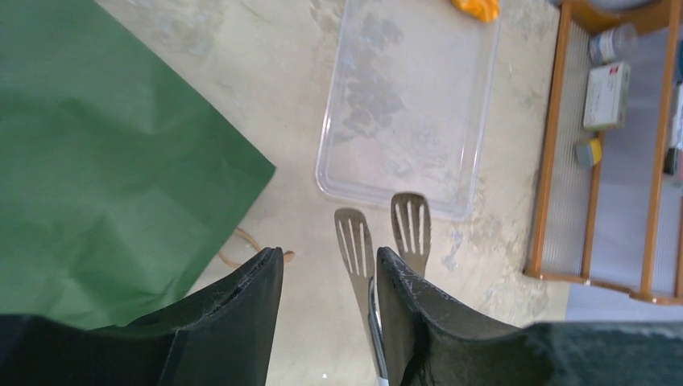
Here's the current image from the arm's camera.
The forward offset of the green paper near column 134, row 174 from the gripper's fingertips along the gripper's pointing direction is 5 centimeters.
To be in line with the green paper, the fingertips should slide 11 centimeters left.
